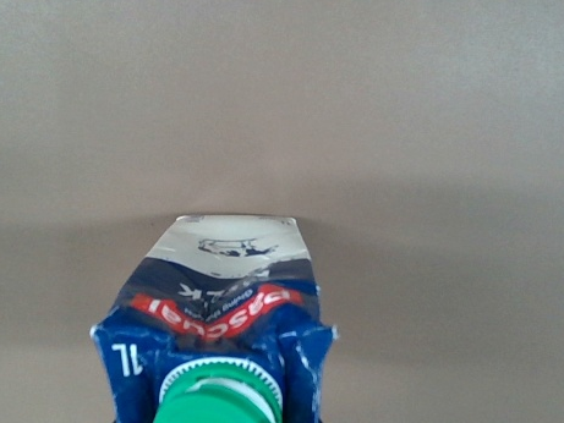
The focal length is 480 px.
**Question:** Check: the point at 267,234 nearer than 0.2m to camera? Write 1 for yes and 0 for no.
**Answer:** 0

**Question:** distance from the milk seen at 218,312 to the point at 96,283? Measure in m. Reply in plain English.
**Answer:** Estimated: 0.212m.

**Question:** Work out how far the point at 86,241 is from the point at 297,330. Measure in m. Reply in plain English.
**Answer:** Around 0.228m.

